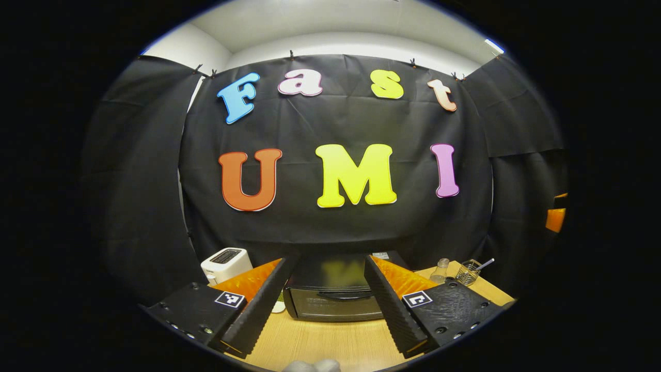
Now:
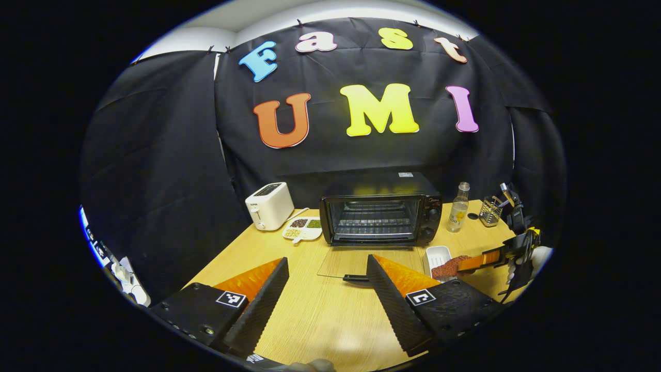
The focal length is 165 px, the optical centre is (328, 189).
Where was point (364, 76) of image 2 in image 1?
[344, 134]
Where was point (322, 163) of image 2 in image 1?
[286, 233]
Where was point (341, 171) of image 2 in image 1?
[307, 243]
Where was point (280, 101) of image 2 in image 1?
[248, 154]
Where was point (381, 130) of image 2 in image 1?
[355, 201]
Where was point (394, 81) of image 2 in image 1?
[376, 141]
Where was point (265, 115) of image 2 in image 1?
[230, 168]
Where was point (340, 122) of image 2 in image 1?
[311, 188]
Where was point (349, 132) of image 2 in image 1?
[320, 203]
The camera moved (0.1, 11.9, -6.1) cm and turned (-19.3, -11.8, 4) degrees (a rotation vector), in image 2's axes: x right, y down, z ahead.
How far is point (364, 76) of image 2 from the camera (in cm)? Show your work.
Match in image 1: (344, 134)
Lens distortion: too large to triangulate
Estimated depth ≈ 58.3 cm
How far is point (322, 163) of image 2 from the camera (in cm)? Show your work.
Match in image 1: (286, 233)
Lens distortion: too large to triangulate
Estimated depth ≈ 74.1 cm
